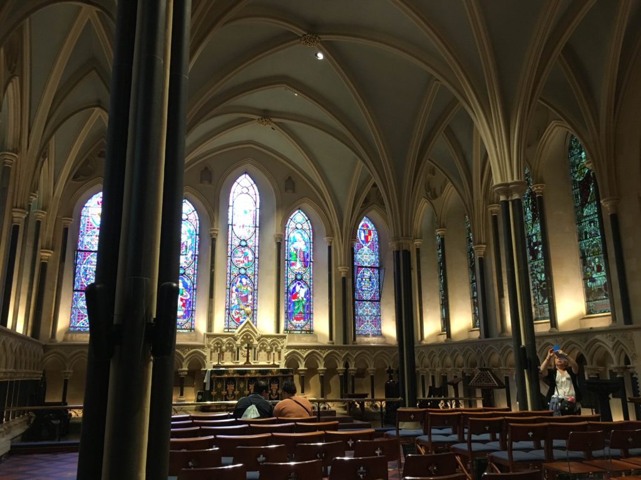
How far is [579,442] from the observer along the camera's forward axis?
5.28m

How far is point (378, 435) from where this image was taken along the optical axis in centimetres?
1213

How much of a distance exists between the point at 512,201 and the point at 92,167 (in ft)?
47.7

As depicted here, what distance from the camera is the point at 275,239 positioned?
21.4 m

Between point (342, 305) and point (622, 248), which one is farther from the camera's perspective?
point (342, 305)

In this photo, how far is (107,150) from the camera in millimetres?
4988

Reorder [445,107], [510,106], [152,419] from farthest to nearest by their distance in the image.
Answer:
1. [445,107]
2. [510,106]
3. [152,419]

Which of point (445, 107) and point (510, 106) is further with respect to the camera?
point (445, 107)

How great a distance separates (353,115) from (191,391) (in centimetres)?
1101

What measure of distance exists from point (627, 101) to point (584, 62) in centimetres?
147

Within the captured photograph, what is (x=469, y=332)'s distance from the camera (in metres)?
19.7

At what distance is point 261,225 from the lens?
21688 millimetres

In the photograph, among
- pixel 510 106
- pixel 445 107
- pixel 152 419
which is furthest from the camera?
pixel 445 107

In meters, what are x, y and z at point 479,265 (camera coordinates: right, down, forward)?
(5.50, 0.88, 18.78)

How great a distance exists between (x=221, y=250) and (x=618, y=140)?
13.6m

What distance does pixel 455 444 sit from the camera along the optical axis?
6.79m

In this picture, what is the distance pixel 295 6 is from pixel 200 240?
9944 millimetres

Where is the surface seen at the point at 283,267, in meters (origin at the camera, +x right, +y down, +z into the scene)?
(-1.44, 1.07, 21.34)

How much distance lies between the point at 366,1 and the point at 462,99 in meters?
3.36

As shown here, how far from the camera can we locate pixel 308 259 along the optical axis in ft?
72.4

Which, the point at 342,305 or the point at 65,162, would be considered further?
the point at 342,305

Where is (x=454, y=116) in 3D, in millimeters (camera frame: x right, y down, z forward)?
(4302, -3980, 17453)

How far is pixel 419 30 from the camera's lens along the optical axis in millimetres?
13469
